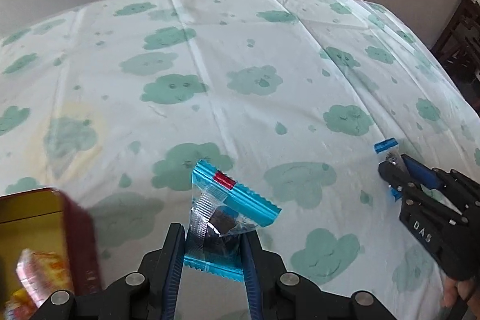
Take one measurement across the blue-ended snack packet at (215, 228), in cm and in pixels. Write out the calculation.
Real span ≈ 4.5 cm
Edge pixels: (195, 268), (240, 183)
Span in the image = √((240 - 195)² + (268 - 183)²) = 96 px
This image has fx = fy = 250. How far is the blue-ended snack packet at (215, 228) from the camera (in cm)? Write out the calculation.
Depth = focal length · real span / span in the image = 250 · 4.5 / 96 = 11.7 cm
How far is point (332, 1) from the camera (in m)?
0.402
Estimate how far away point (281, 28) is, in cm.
32.1
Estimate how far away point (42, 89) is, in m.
0.251
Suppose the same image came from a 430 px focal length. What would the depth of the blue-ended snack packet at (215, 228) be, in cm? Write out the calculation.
Depth = focal length · real span / span in the image = 430 · 4.5 / 96 = 20.2 cm
